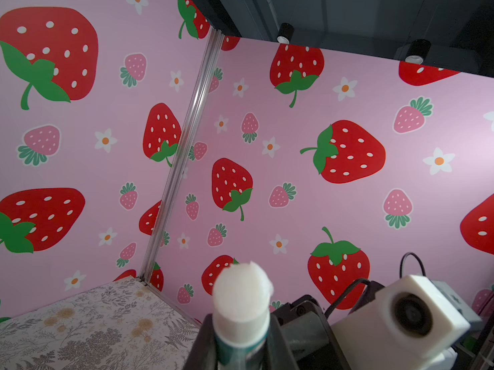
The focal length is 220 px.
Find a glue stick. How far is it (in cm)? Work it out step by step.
Position in the image: (241, 292)
Edges: (212, 325), (268, 325)
Size in the image = 268 − 212 = 56 px
Actual size ≈ 1.7 cm
Depth = focal length × actual size / size in the image = 220 × 1.7 / 56 = 6.7 cm
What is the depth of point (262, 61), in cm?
74.6
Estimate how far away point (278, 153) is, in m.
0.723
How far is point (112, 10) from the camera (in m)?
0.556
